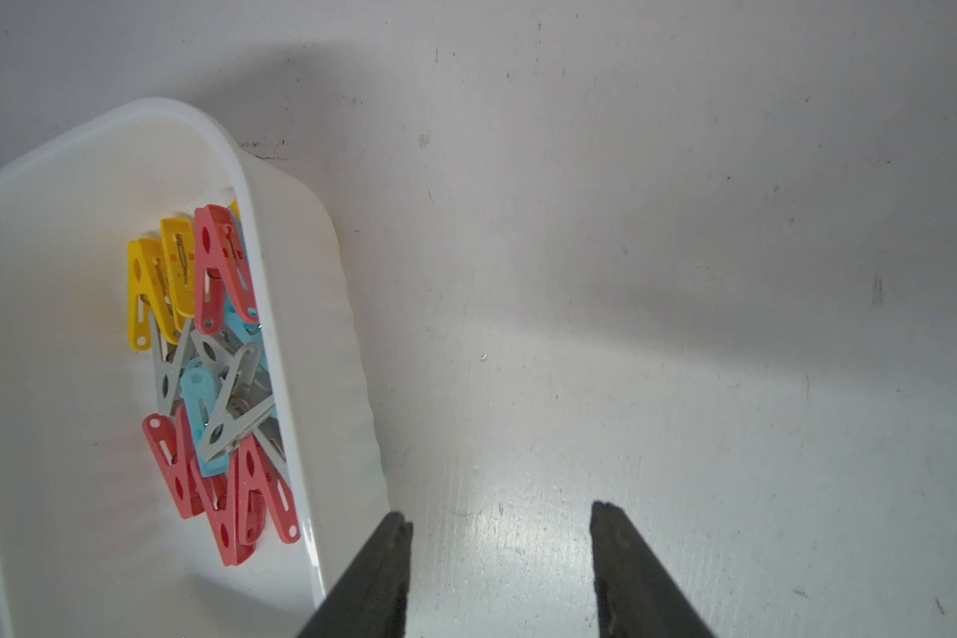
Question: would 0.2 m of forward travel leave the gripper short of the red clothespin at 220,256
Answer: No.

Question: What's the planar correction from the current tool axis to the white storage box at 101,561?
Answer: Left 0.171 m; down 0.104 m.

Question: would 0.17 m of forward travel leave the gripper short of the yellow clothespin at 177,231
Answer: No.

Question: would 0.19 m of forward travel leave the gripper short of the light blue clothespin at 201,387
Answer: No.

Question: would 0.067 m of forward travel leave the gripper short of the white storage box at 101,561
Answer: No.

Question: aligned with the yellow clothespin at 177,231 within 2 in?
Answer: No.

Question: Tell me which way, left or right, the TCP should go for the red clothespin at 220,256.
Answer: left

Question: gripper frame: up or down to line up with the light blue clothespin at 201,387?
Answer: Down.

